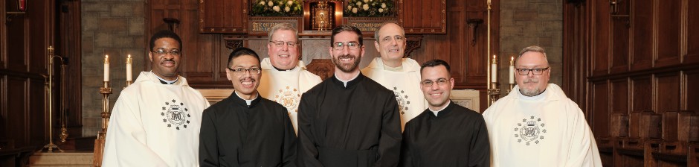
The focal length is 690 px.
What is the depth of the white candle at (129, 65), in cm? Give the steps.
Opposite edges: (129, 53), (128, 81)
True span ~ 20.1 cm
Apparent span = sqrt((129 - 128)**2 + (81 - 53)**2) = 28 px
Depth = focal length * true span / apparent span = 690 * 20.1 / 28 = 495.3 cm
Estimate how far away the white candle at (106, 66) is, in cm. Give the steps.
Opposite edges: (107, 54), (106, 81)
True span ~ 20.7 cm
Apparent span = sqrt((107 - 106)**2 + (81 - 54)**2) = 27 px
Depth = focal length * true span / apparent span = 690 * 20.7 / 27 = 529.0 cm
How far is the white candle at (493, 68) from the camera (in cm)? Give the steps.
Opposite edges: (494, 55), (493, 82)
True span ~ 22.6 cm
Apparent span = sqrt((494 - 493)**2 + (82 - 55)**2) = 27 px
Depth = focal length * true span / apparent span = 690 * 22.6 / 27 = 577.6 cm
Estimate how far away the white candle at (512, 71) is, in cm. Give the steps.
Opposite edges: (511, 56), (511, 84)
True span ~ 21.7 cm
Apparent span = 84 - 56 = 28 px
Depth = focal length * true span / apparent span = 690 * 21.7 / 28 = 534.8 cm
